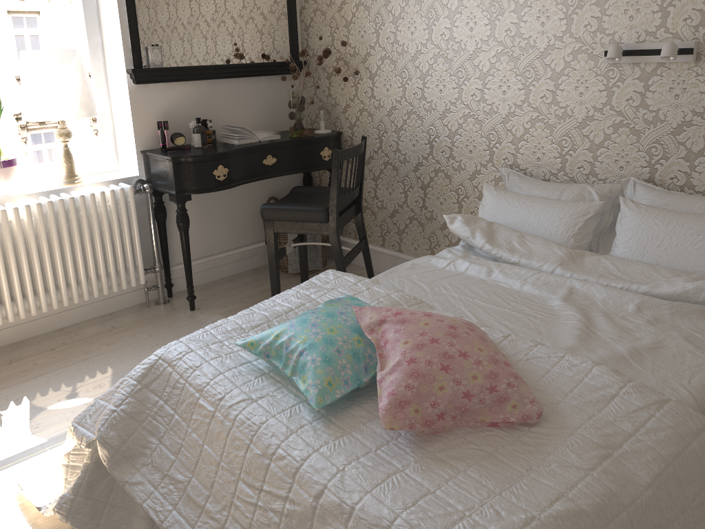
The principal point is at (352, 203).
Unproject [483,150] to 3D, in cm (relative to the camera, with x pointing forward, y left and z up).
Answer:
(291, -63, 25)

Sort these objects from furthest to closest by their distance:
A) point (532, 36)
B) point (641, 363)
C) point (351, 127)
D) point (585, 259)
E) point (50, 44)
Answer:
point (351, 127)
point (50, 44)
point (532, 36)
point (585, 259)
point (641, 363)

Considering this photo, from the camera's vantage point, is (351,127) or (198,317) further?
(351,127)

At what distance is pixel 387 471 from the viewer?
1.15 meters

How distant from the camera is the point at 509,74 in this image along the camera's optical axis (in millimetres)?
2726

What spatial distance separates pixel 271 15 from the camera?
11.8 feet

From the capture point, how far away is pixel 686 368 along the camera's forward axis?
151 cm

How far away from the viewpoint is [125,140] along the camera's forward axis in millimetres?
3245

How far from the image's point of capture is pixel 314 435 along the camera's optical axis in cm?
127

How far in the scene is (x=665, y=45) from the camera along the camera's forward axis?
7.01 ft

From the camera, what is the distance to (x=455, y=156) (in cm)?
304

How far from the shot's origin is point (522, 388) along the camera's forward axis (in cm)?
128

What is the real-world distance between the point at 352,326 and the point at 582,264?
1001mm

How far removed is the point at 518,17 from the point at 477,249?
1.04 metres

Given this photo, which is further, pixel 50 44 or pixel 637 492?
pixel 50 44

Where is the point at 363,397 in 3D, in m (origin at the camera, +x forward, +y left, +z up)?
(1.40, -0.03, -0.45)

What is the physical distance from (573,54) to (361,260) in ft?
5.82

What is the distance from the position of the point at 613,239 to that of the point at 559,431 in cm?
129

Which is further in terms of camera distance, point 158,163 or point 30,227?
point 158,163

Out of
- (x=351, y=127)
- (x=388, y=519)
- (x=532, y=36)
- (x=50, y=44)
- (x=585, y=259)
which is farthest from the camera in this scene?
(x=351, y=127)

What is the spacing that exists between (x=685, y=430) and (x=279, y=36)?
3043mm

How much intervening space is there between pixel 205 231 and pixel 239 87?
86 centimetres

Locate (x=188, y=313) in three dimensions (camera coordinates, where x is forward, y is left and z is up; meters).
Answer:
(3.15, 0.85, -0.57)
